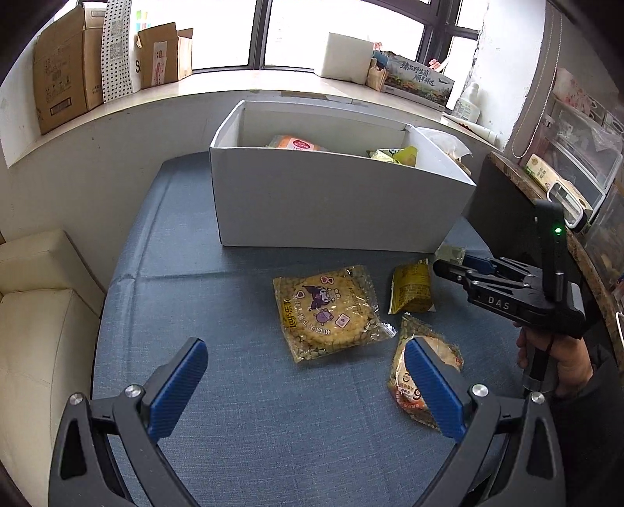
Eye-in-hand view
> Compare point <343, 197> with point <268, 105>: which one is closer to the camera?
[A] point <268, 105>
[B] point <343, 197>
B
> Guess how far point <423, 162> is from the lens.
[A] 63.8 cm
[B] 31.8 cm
B
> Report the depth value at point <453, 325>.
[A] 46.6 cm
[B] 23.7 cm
B
